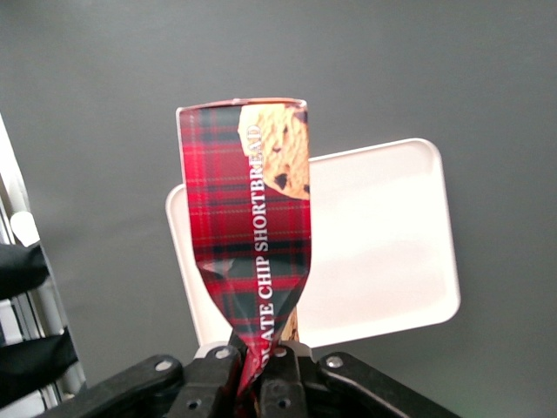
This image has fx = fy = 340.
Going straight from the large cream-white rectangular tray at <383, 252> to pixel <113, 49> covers 463 mm.
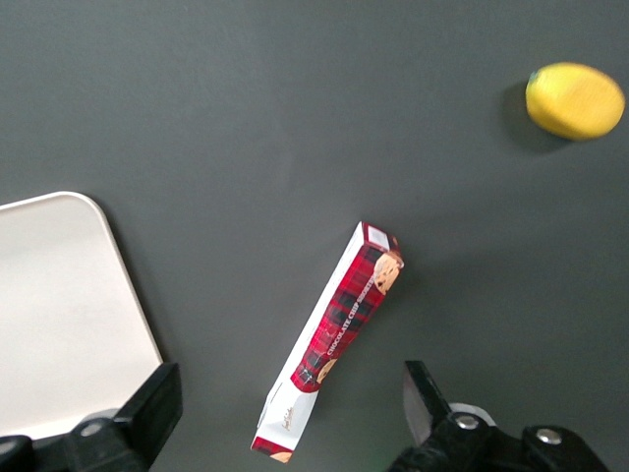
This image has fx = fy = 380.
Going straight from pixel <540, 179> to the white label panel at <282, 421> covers 353 mm.
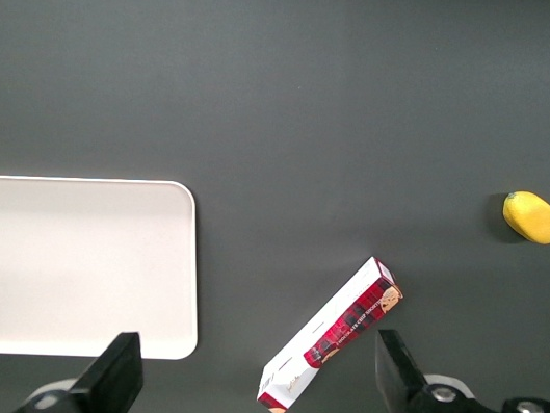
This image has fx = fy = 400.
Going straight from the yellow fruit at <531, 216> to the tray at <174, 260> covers 479 mm.
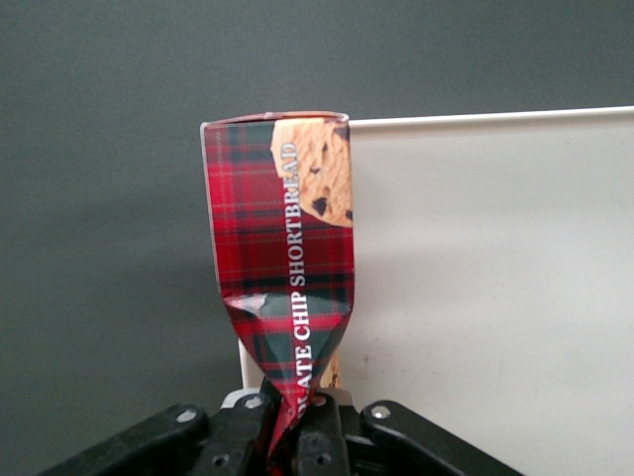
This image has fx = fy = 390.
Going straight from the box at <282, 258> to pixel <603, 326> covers 209 mm.
